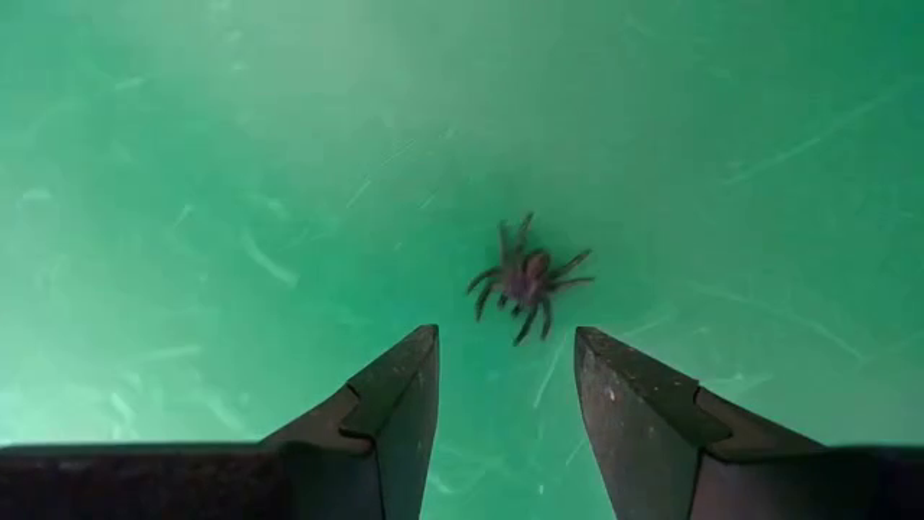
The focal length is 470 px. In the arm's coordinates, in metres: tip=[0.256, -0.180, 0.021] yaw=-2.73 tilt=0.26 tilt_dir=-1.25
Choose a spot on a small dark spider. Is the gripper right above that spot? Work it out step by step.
Small dark spider: at (527, 279)
Spot straight below the gripper: (499, 323)
Offset right in the picture ≈ 0.008 m
Offset up in the picture ≈ 0.013 m
Picture right, in the arm's axes = (cos(yaw), sin(yaw)) = (cos(-2.73), sin(-2.73)) = (-0.916, -0.400)
Picture up, in the arm's axes = (-sin(yaw), cos(yaw)) = (0.400, -0.916)
Move = offset right × picture right + offset up × picture up = 0.008 × (-0.916, -0.400) + 0.013 × (0.400, -0.916) = (-0.002, -0.015) m
Goal = tip + move = (0.256, -0.180) + (-0.002, -0.015) = (0.254, -0.195) m
Length of the move = √((-0.002)² + (-0.015)²) = 0.015 m
Lined up (within 0.02 m)? 0.015 < 0.02, so yes
